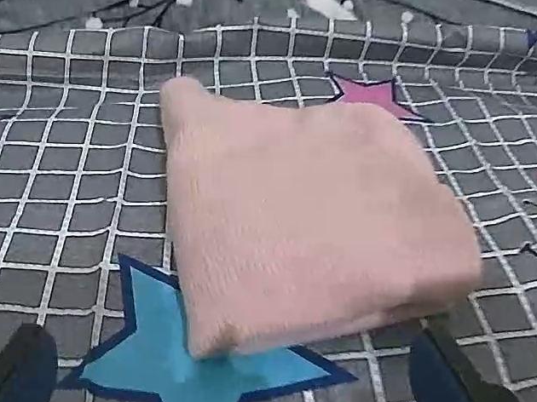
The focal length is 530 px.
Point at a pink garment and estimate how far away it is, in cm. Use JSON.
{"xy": [314, 221], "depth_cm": 34.8}
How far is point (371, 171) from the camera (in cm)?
38.7
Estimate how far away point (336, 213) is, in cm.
35.2
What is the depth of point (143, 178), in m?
0.450
